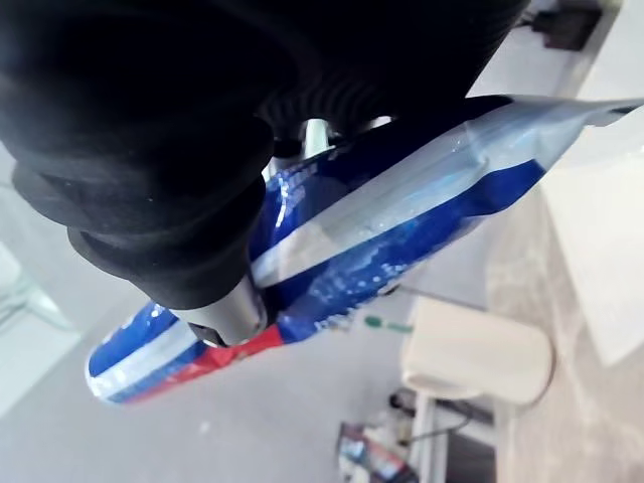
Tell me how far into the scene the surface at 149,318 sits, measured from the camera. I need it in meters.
0.130 m.
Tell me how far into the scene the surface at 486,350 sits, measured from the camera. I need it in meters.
0.307 m.
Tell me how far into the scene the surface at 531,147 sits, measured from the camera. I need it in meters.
0.075 m.
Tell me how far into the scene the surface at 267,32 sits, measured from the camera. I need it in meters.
0.046 m.
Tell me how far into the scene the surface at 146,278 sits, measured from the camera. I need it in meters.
0.060 m.
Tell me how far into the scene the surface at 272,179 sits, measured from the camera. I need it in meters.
0.106 m.
